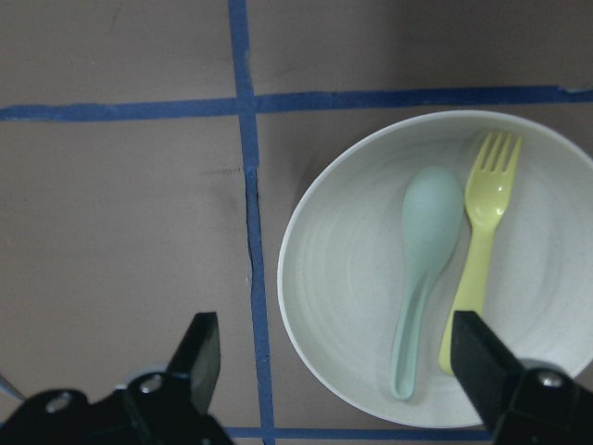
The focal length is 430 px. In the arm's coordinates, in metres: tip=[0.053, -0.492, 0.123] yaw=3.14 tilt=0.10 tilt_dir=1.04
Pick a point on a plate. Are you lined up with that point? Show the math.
Plate: pixel (340, 264)
Spot straight below the gripper: (335, 229)
Offset right in the picture ≈ 0.003 m
Offset up in the picture ≈ -0.024 m
Picture right, in the arm's axes = (cos(yaw), sin(yaw)) = (cos(3.14), sin(3.14)) = (-1.000, 0.002)
Picture up, in the arm's axes = (-sin(yaw), cos(yaw)) = (-0.002, -1.000)
Move = offset right · picture right + offset up · picture up = 0.003 · (-1.000, 0.002) + (-0.024) · (-0.002, -1.000) = (-0.003, 0.024) m
Goal = tip + move = (0.053, -0.492) + (-0.003, 0.024) = (0.050, -0.468) m
Distance to move = √((-0.003)² + 0.024²) = 0.024 m
Lined up (within 0.02 m)? 0.024 ≥ 0.02, so no
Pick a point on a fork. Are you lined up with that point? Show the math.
Fork: pixel (488, 187)
Spot straight below the gripper: (335, 229)
Offset right in the picture ≈ 0.087 m
Offset up in the picture ≈ 0.029 m
Picture right, in the arm's axes = (cos(yaw), sin(yaw)) = (cos(3.14), sin(3.14)) = (-1.000, 0.002)
Picture up, in the arm's axes = (-sin(yaw), cos(yaw)) = (-0.002, -1.000)
Move = offset right · picture right + offset up · picture up = 0.087 · (-1.000, 0.002) + 0.029 · (-0.002, -1.000) = (-0.087, -0.029) m
Goal = tip + move = (0.053, -0.492) + (-0.087, -0.029) = (-0.034, -0.521) m
Distance to move = √((-0.087)² + (-0.029)²) = 0.092 m
Lined up (within 0.02 m)? 0.092 ≥ 0.02, so no
